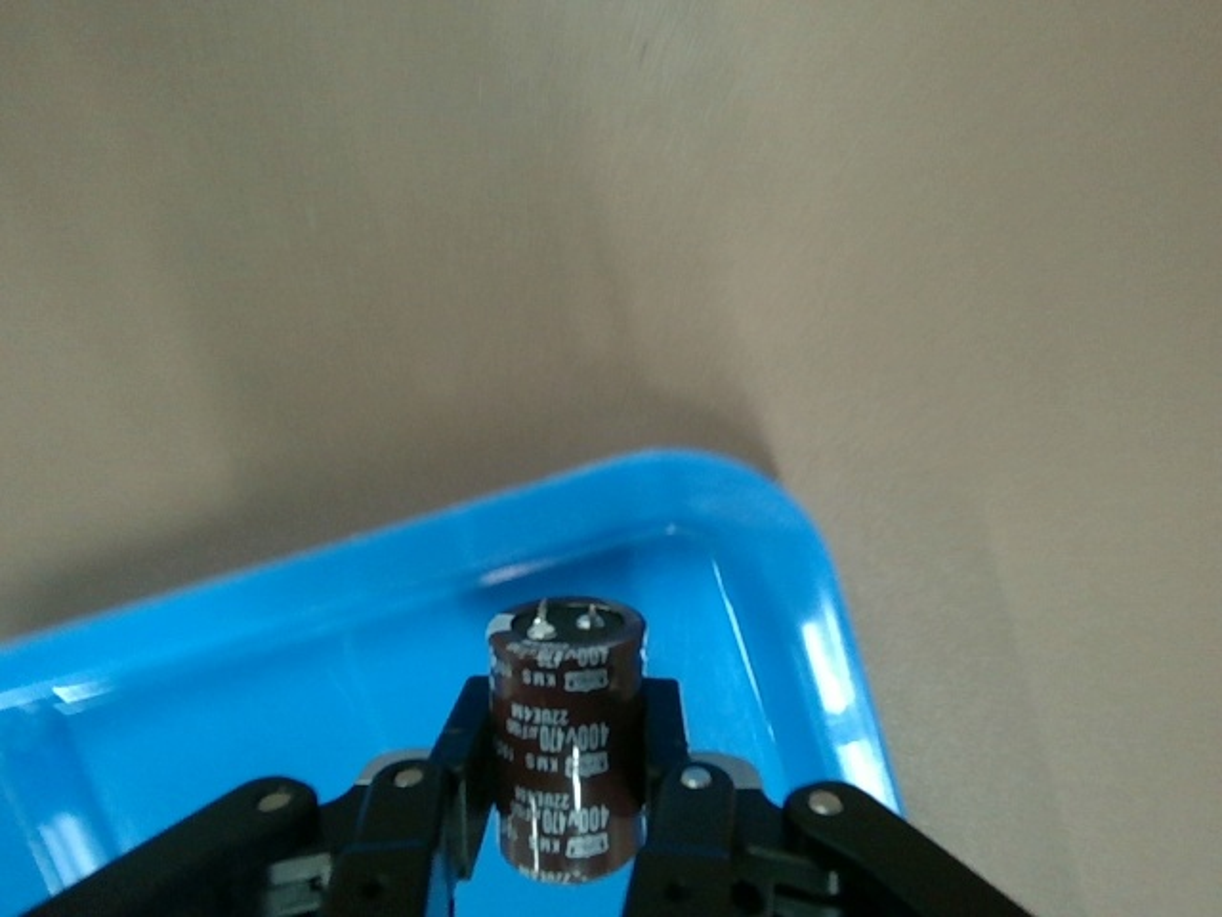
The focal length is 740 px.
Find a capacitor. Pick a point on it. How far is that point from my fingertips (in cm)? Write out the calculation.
Where the fingertips would meet: at (570, 746), depth ≈ 16.4 cm
Capacitor: at (562, 736), depth ≈ 13.3 cm
Ahead = object depth - fingertip depth = 13.3 - 16.4 = -3.1 cm
Right of the fingertips ≈ 0.0 cm
Down from the fingertips ≈ -1.4 cm
Straight-line distance = √(ahead² + right² + down²) = √((-3.1)² + 0.0² + (-1.4)²) = 3.4 cm
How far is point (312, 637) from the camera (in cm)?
20.0
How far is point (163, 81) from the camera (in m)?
0.18
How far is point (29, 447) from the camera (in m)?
0.20
